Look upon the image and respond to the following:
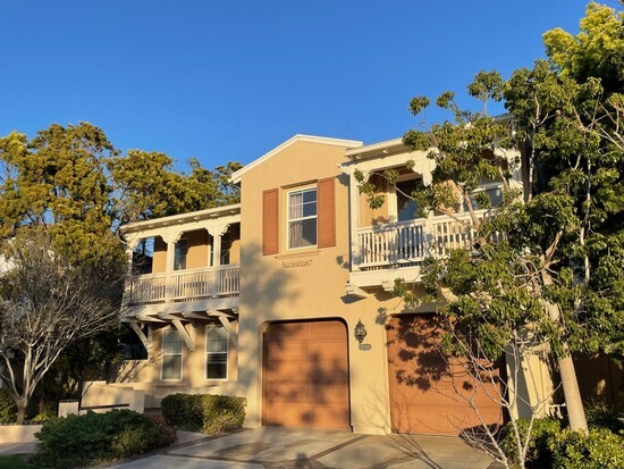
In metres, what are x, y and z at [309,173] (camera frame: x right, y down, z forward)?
(-0.08, -1.69, 15.00)

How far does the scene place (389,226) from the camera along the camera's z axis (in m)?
12.5

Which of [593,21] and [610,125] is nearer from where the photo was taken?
[610,125]

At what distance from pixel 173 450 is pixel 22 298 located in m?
6.44

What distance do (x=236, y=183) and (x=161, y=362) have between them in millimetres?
7060

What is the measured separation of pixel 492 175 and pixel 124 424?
28.3ft

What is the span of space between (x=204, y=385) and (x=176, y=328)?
2.29 meters

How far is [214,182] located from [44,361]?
15.8 meters

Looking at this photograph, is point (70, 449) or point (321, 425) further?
point (321, 425)

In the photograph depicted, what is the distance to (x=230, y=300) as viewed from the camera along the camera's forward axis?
15981 mm

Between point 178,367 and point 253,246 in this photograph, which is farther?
point 178,367

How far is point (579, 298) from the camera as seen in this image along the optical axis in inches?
321

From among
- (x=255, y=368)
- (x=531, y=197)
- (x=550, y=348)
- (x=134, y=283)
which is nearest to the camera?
(x=550, y=348)

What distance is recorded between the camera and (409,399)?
12691 millimetres

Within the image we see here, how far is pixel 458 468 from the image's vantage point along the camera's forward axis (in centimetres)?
895

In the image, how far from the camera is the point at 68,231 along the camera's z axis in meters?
18.1

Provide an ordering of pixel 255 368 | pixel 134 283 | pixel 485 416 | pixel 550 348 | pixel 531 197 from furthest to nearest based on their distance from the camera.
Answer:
1. pixel 134 283
2. pixel 255 368
3. pixel 485 416
4. pixel 531 197
5. pixel 550 348

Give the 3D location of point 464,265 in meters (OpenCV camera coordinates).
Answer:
(2.32, 0.47, 8.26)

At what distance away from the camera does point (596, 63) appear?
11.0 metres

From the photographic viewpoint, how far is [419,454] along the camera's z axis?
10162mm

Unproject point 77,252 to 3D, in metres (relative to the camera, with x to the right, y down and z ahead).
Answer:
(-7.65, 0.59, 17.58)

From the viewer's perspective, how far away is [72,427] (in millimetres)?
10417

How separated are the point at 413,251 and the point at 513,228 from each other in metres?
3.46
